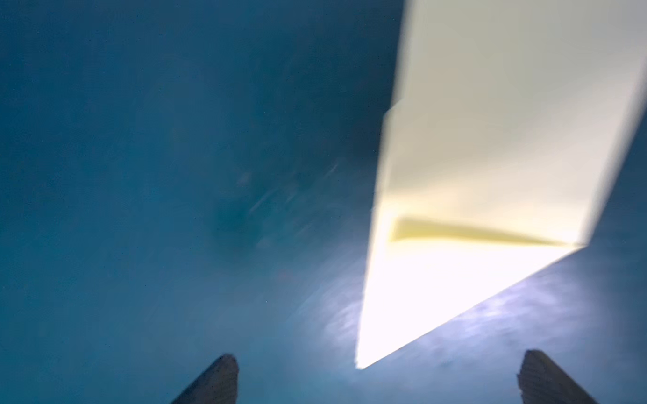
**Question:** How far from the camera would you say the surface at (373, 346) is? Measure in inches.
**Answer:** 7.5

**Question:** Depth to the surface at (392, 252), please. Measure in inches.
**Answer:** 6.9

**Question:** Looking at this photo, what's the depth of the surface at (608, 93)? Measure in inches.
**Answer:** 4.9

**Question:** what's the real distance the surface at (467, 202) to the surface at (627, 40)
Measure in inches.
**Answer:** 3.8

**Question:** How far into the scene is the surface at (580, 299), counting from the camera? Measure in inches.
**Answer:** 5.6

